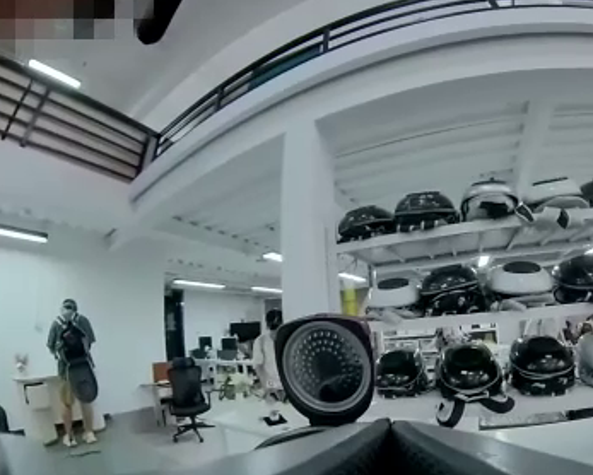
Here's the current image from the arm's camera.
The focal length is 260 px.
Q1. Camera distance of the spot at pixel <284, 414> (meters)? Format: JSON
A1. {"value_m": 1.81}

Q2. Camera distance of the spot at pixel <265, 94> (meters)? Format: JSON
A2. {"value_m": 1.83}

Q3. Camera distance of the spot at pixel <306, 108> (meters)? Format: JSON
A3. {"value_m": 1.68}

Q4. Camera distance of the spot at pixel <347, 106> (meters)? Format: JSON
A4. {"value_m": 1.49}

Q5. Camera distance of the spot at pixel <241, 434> (meters)? Format: JSON
A5. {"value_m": 1.72}

Q6. Camera distance of the spot at pixel <470, 217> (meters)? Format: JSON
A6. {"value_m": 1.05}

Q7. what depth is the spot at pixel <559, 193> at
Give it in meters. Format: JSON
A7. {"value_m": 0.76}

Q8. What is the direct line distance between the spot at pixel <347, 106> and the spot at pixel <559, 193> (meters)? Format: JSON
A8. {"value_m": 1.22}

